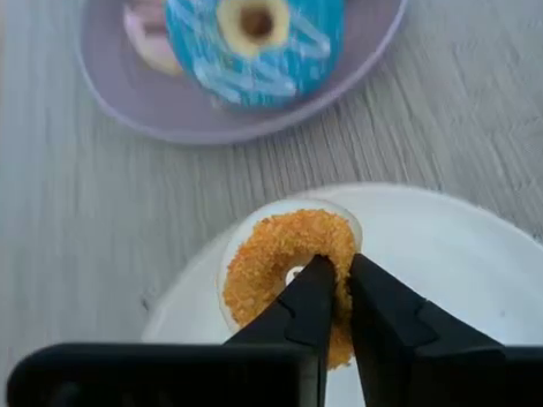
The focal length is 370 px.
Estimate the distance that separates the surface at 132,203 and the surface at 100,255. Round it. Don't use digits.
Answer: three centimetres
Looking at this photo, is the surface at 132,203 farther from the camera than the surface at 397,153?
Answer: yes
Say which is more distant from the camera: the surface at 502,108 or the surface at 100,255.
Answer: the surface at 100,255
